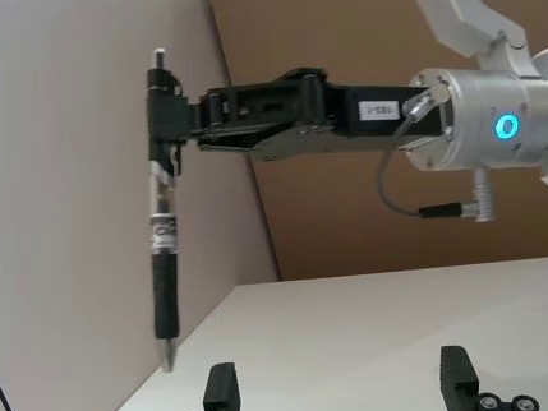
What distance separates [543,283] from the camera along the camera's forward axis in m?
0.650

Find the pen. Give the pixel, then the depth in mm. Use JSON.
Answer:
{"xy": [164, 220], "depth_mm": 230}

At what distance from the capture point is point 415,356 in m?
0.570

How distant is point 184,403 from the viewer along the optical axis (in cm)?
57.2

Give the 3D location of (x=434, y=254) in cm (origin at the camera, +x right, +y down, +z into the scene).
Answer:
(26.8, 8.2, 82.0)

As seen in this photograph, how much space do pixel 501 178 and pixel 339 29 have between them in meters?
0.337

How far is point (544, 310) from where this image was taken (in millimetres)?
586

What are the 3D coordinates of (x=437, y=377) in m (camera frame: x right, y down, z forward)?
(0.174, 0.183, 0.523)

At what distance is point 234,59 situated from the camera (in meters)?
0.864

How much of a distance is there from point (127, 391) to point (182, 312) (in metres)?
0.143

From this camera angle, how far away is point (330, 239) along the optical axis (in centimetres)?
90.1

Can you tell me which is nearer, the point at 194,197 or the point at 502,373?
the point at 502,373

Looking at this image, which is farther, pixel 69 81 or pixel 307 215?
pixel 307 215

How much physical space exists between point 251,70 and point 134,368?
1.641ft

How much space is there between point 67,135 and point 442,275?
55.3cm

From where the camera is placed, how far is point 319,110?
0.219m

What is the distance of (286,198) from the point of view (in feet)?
3.001

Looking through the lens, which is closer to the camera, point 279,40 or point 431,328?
point 431,328
